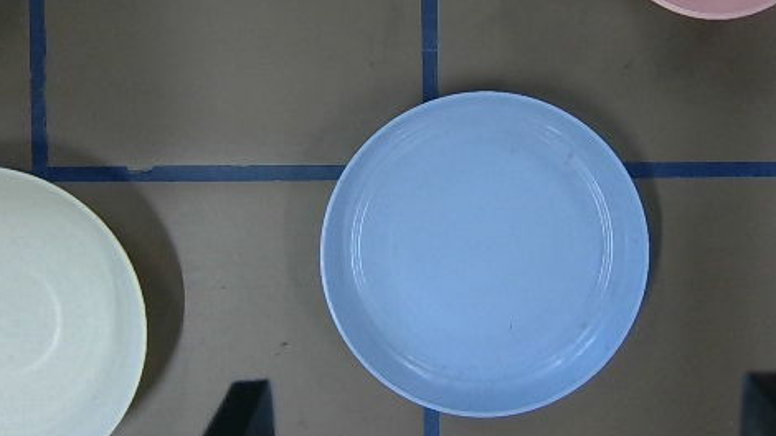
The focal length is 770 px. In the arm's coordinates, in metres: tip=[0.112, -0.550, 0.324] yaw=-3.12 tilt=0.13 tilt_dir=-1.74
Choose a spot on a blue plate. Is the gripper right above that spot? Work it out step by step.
Blue plate: at (484, 233)
Going straight down, the gripper lands at: (454, 218)
Gap right in the picture ≈ 0.019 m
Gap up in the picture ≈ -0.010 m
Picture right, in the arm's axes = (cos(yaw), sin(yaw)) = (cos(-3.12), sin(-3.12)) = (-1.000, -0.022)
Picture up, in the arm's axes = (-sin(yaw), cos(yaw)) = (0.022, -1.000)
Move = gap right * picture right + gap up * picture up = 0.019 * (-1.000, -0.022) + (-0.010) * (0.022, -1.000) = (-0.019, 0.010) m
Target = tip + move = (0.112, -0.550) + (-0.019, 0.010) = (0.093, -0.540) m
Distance to move = sqrt((-0.019)^2 + 0.010^2) = 0.021 m
Lined up (within 0.02 m)? 0.021 >= 0.02, so no
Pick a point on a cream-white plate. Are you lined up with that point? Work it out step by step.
Cream-white plate: at (30, 311)
Going straight down, the gripper lands at: (454, 218)
Gap right in the picture ≈ -0.267 m
Gap up in the picture ≈ -0.052 m
Picture right, in the arm's axes = (cos(yaw), sin(yaw)) = (cos(-3.12), sin(-3.12)) = (-1.000, -0.022)
Picture up, in the arm's axes = (-sin(yaw), cos(yaw)) = (0.022, -1.000)
Move = gap right * picture right + gap up * picture up = -0.267 * (-1.000, -0.022) + (-0.052) * (0.022, -1.000) = (0.266, 0.058) m
Target = tip + move = (0.112, -0.550) + (0.266, 0.058) = (0.378, -0.492) m
Distance to move = sqrt(0.266^2 + 0.058^2) = 0.272 m
Lined up (within 0.02 m)? 0.272 >= 0.02, so no
